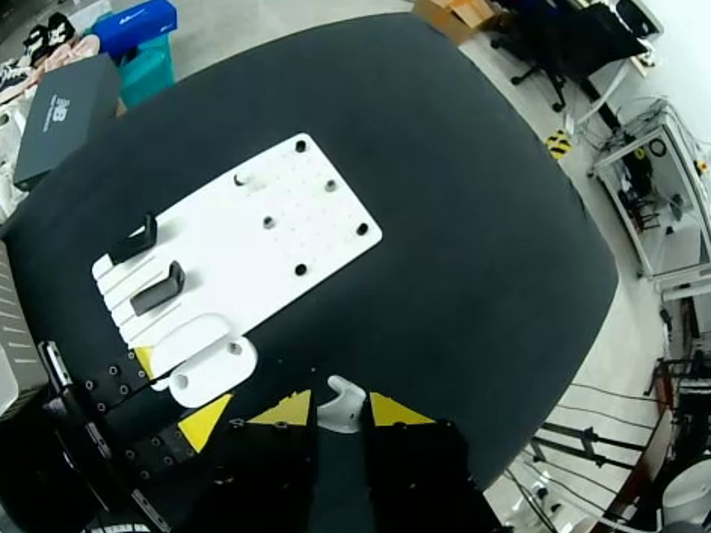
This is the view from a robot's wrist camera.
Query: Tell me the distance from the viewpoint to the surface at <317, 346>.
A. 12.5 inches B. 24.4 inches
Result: A
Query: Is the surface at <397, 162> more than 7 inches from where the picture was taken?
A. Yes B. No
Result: A
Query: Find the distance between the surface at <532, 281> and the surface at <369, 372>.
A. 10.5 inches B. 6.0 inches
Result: A
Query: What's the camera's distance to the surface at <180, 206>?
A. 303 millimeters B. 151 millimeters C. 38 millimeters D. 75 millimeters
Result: A
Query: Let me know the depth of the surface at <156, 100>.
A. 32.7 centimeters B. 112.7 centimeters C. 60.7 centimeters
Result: A
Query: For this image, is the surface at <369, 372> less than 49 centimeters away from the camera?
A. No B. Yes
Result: B
